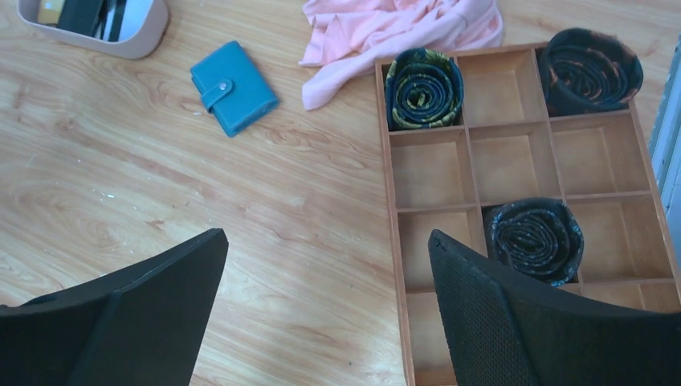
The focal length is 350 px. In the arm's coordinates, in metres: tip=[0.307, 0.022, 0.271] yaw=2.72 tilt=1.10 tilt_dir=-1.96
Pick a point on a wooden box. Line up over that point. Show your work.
Wooden box: pixel (426, 174)
Where the gripper would land: (348, 260)
Error right in the picture: about 0.092 m
Error up in the picture: about 0.097 m
Picture right, in the arm's axes = (cos(yaw), sin(yaw)) = (cos(2.72), sin(2.72)) = (-0.912, 0.409)
Picture up, in the arm's axes = (-sin(yaw), cos(yaw)) = (-0.409, -0.912)
Move = error right * picture right + error up * picture up = 0.092 * (-0.912, 0.409) + 0.097 * (-0.409, -0.912) = (-0.124, -0.051) m
New position = tip + move = (0.307, 0.022) + (-0.124, -0.051) = (0.183, -0.029) m
Distance to move = sqrt((-0.124)^2 + (-0.051)^2) = 0.134 m
Lined up already (within 0.02 m)? 0.134 >= 0.02, so no
